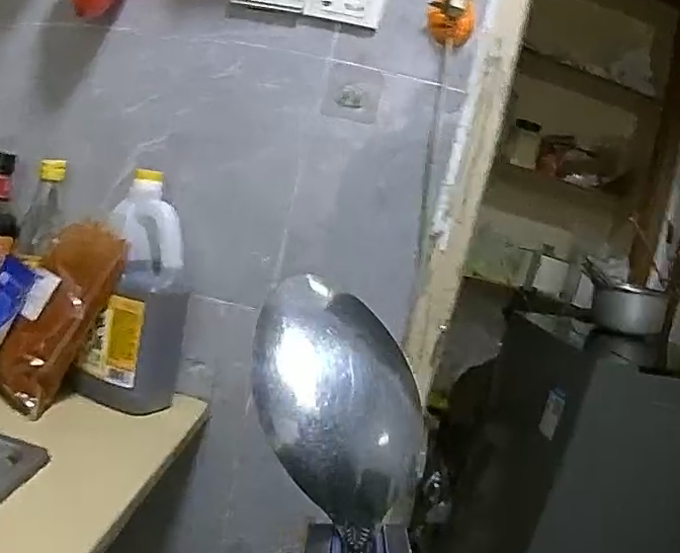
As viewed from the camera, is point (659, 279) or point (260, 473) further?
point (659, 279)

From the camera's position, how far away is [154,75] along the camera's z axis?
0.69 meters

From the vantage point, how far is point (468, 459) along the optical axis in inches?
63.11

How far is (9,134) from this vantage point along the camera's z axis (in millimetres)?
703

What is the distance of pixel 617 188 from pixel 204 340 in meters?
1.70

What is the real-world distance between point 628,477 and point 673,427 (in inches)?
5.27

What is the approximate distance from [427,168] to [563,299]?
1369mm

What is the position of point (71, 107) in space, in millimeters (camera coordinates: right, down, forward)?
(-325, -217, 698)

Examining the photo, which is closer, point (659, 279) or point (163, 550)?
point (163, 550)

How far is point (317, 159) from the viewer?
694 millimetres

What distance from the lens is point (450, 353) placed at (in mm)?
1982

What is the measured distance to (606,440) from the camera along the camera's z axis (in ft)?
3.50

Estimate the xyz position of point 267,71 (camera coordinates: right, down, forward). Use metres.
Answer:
(-0.082, -0.236, 0.684)

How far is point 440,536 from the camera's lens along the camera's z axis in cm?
166.6

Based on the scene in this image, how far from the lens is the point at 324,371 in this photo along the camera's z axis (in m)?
0.13

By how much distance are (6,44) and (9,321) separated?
38.5cm

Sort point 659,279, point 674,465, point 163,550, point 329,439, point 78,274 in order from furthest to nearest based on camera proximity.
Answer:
1. point 659,279
2. point 674,465
3. point 163,550
4. point 78,274
5. point 329,439

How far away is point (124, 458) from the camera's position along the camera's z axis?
530mm

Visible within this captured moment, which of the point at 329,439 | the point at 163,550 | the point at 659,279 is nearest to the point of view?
the point at 329,439

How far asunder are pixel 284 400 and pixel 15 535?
0.36 metres

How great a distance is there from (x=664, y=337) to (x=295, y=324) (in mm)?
1446

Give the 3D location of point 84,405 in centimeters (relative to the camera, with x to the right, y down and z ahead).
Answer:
(-27.4, 13.0, 61.6)

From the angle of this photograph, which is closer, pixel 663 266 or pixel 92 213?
pixel 92 213
